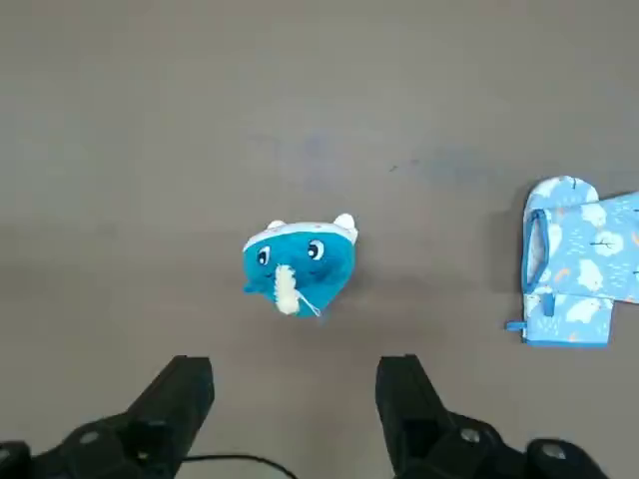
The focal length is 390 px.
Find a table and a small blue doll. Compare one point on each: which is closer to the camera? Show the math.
Table: at (151, 129), depth ~ 60.3 cm
Small blue doll: at (297, 263), depth ~ 43.8 cm
Compare the depths: 43.8 < 60.3
Closer: small blue doll
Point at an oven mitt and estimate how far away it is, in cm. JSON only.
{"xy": [583, 261], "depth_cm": 56.0}
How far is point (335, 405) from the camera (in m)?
0.645
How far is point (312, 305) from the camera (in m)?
0.452
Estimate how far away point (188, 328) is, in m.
0.640
